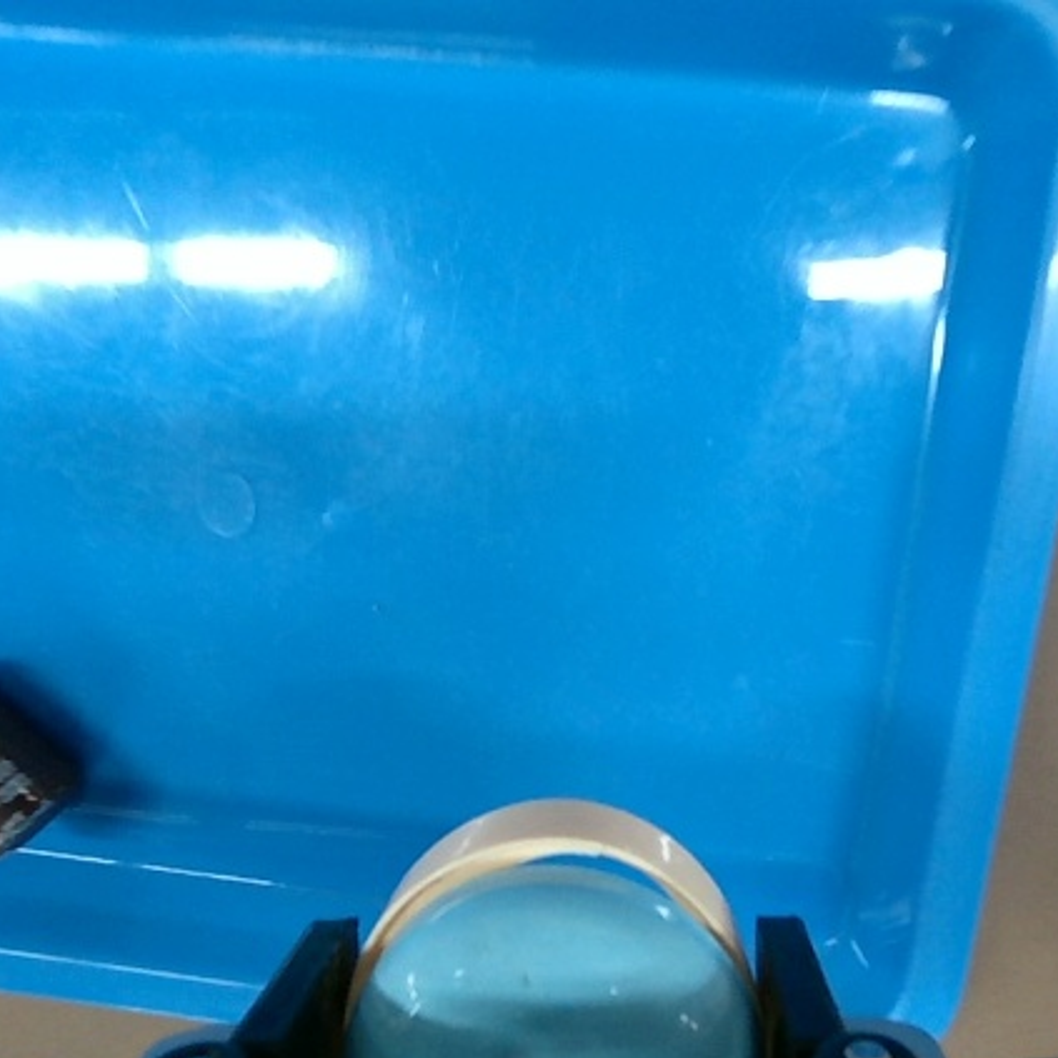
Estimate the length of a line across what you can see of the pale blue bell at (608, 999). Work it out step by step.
True size: about 5.5 cm
Opposite edges: (348, 999), (756, 999)
Apparent size = 756 - 348 = 408 px
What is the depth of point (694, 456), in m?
0.234
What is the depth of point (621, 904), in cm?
12.5
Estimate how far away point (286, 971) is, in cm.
13.6
